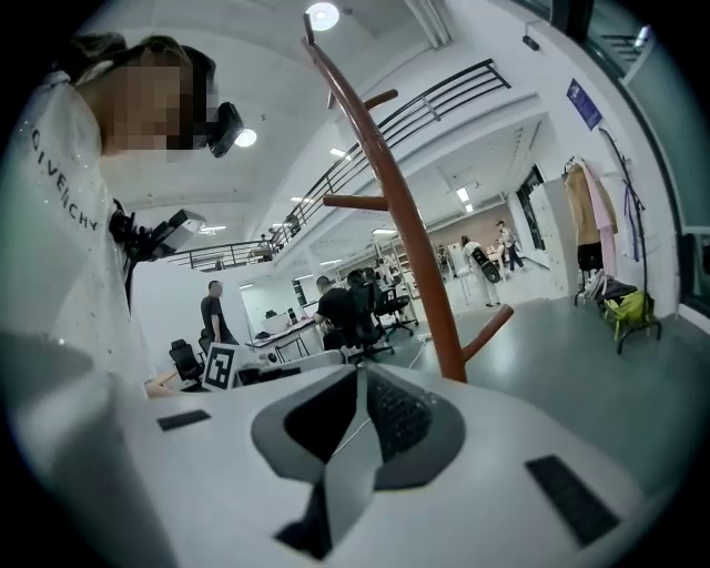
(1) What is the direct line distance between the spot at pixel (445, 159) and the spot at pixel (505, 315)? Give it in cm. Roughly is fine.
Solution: It's about 322 cm.
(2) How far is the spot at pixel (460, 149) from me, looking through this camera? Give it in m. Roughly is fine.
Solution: It's roughly 1.98 m from the lens.
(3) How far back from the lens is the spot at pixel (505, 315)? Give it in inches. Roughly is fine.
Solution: 7 in or so.
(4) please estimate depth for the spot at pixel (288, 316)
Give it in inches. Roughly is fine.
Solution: I'd say 96 in.
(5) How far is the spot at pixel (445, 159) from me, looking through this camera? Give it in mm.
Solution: Maybe 2255 mm.
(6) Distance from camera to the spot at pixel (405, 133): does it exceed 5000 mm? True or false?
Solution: False.
